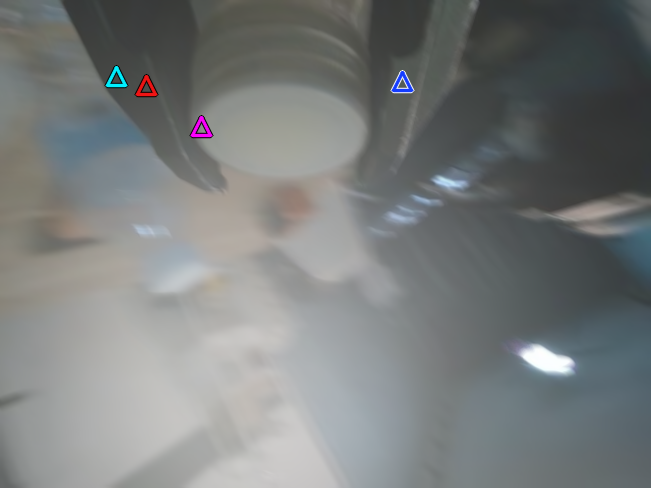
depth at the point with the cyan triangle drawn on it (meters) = 0.065
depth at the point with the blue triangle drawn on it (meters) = 0.065
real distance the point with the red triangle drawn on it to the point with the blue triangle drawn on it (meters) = 0.041
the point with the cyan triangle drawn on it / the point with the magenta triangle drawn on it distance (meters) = 0.017
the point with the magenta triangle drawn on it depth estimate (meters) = 0.079
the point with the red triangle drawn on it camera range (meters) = 0.065
